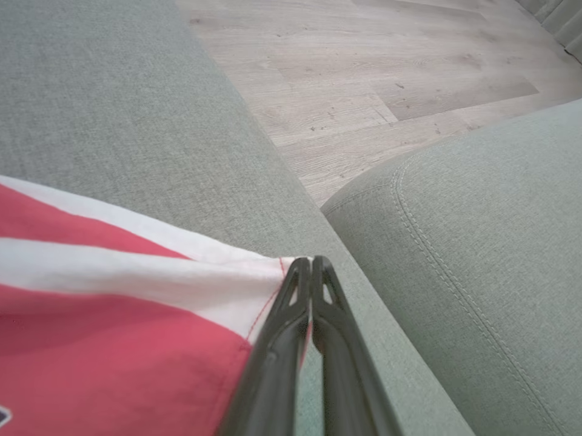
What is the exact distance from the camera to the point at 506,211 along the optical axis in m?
0.285

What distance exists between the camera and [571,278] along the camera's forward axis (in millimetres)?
257

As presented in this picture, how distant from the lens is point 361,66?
106.2 centimetres

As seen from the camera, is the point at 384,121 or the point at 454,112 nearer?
the point at 384,121

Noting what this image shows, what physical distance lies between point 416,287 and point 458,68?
1428mm

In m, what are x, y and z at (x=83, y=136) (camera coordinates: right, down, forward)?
(-0.110, -0.043, 0.166)

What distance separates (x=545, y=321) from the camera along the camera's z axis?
23.3cm

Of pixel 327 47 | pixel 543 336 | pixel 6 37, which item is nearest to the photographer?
pixel 6 37

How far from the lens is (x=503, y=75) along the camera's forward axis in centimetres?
147.1

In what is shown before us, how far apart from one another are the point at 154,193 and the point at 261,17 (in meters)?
1.080

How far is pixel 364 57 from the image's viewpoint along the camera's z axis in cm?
109.9

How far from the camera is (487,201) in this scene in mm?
288

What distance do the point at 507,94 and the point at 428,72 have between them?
486mm

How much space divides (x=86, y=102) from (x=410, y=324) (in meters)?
0.295

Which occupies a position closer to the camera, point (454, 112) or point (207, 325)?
point (207, 325)

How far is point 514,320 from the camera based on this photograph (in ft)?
0.767

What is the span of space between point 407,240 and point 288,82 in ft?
2.481

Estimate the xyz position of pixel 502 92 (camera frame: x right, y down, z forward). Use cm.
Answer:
(97.3, -57.9, 135.1)

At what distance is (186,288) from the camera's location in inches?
5.00

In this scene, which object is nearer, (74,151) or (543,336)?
(74,151)

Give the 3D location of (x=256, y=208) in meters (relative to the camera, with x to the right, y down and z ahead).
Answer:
(-0.021, -0.006, 0.186)

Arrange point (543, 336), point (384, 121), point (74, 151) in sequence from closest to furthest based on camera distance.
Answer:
point (74, 151) → point (543, 336) → point (384, 121)

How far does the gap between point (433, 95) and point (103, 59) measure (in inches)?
46.29
